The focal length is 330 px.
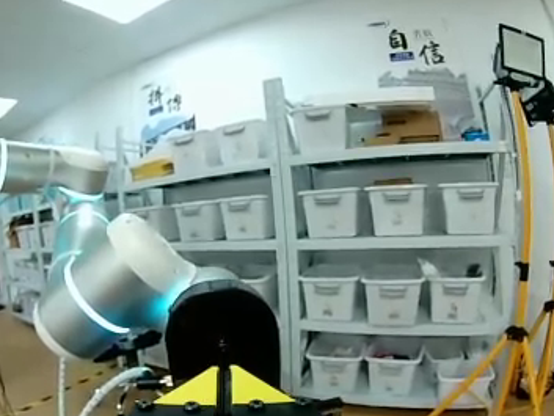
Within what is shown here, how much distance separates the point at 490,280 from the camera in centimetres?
162.4

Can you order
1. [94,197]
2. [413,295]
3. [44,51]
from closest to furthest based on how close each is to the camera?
[94,197] → [413,295] → [44,51]

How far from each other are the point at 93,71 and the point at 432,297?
331.3 centimetres

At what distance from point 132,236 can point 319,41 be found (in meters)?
2.200

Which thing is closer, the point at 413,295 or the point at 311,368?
the point at 413,295

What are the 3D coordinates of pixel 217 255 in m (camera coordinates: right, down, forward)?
(-0.420, 0.331, 2.300)

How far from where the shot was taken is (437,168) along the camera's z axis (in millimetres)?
1776

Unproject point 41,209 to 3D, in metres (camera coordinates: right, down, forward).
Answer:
(-2.322, -0.053, 2.706)

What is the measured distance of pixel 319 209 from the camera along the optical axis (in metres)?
1.588

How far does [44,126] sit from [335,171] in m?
3.626

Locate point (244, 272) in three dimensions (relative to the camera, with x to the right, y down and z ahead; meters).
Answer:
(-0.189, 0.371, 1.889)

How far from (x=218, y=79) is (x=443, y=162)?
5.536ft

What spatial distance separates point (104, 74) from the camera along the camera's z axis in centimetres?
281.1

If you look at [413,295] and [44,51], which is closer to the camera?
[413,295]

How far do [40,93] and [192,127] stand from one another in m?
2.011

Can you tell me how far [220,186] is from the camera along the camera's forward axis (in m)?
2.300

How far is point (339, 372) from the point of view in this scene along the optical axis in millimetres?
1555

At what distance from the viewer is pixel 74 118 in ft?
10.188

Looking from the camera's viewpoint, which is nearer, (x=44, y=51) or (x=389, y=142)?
(x=389, y=142)

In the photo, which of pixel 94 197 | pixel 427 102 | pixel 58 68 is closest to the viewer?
pixel 94 197

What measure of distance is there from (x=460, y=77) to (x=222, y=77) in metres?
1.698

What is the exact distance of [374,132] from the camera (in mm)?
1849

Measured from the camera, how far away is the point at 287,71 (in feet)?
7.172
